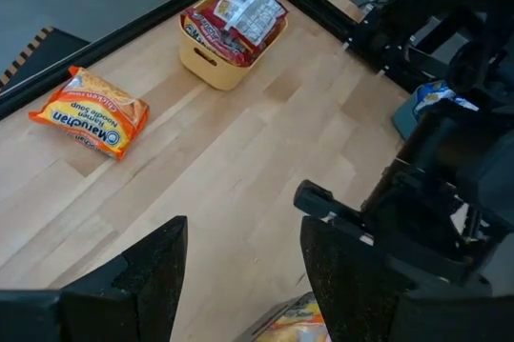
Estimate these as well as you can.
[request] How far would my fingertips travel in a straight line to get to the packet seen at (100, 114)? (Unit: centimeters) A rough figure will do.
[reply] 38cm
